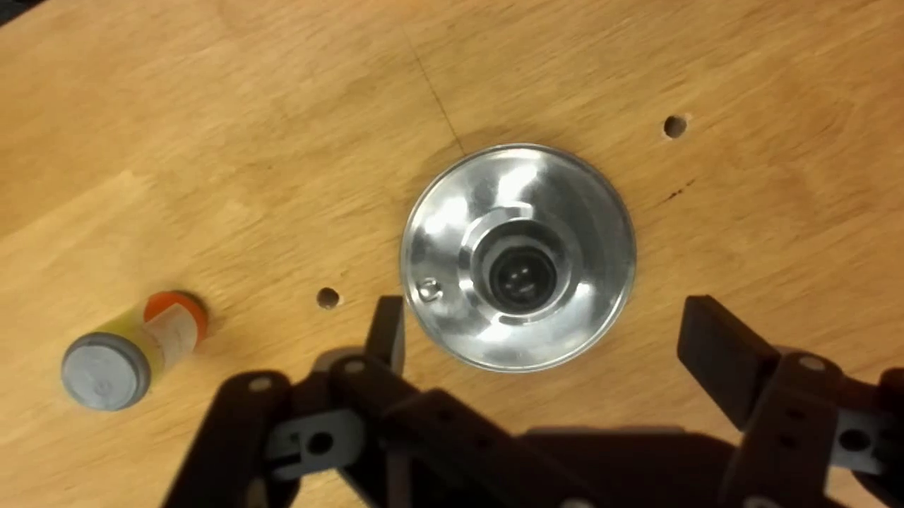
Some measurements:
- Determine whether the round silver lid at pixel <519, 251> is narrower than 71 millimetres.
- No
